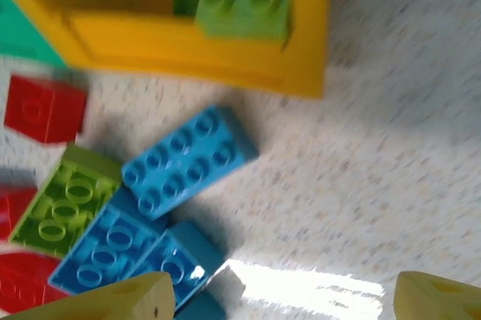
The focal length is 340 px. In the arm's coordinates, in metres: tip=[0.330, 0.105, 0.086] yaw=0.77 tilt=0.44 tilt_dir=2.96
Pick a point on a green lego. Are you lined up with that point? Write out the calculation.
Green lego: at (65, 207)
Spot straight below the gripper: (324, 216)
Error right in the image ≈ -0.139 m
Error up in the image ≈ 0.002 m
Image right, in the arm's axes = (cos(yaw), sin(yaw)) = (cos(0.77), sin(0.77)) = (0.718, 0.696)
Image up, in the arm's axes = (-sin(yaw), cos(yaw)) = (-0.696, 0.718)
Move = error right × image right + error up × image up = -0.139 × (0.718, 0.696) + 0.002 × (-0.696, 0.718) = (-0.101, -0.095) m
New position = tip + move = (0.330, 0.105) + (-0.101, -0.095) = (0.229, 0.010) m
Distance to move = √((-0.101)² + (-0.095)²) = 0.139 m
Lined up (within 0.02 m)? 0.139 ≥ 0.02, so no
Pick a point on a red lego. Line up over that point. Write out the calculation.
Red lego: at (43, 107)
Spot straight below the gripper: (324, 216)
Error right in the image ≈ -0.147 m
Error up in the image ≈ 0.056 m
Image right, in the arm's axes = (cos(yaw), sin(yaw)) = (cos(0.77), sin(0.77)) = (0.718, 0.696)
Image up, in the arm's axes = (-sin(yaw), cos(yaw)) = (-0.696, 0.718)
Move = error right × image right + error up × image up = -0.147 × (0.718, 0.696) + 0.056 × (-0.696, 0.718) = (-0.145, -0.062) m
New position = tip + move = (0.330, 0.105) + (-0.145, -0.062) = (0.185, 0.043) m
Distance to move = √((-0.145)² + (-0.062)²) = 0.158 m
Lined up to begin with (within 0.02 m)? 0.158 ≥ 0.02, so no
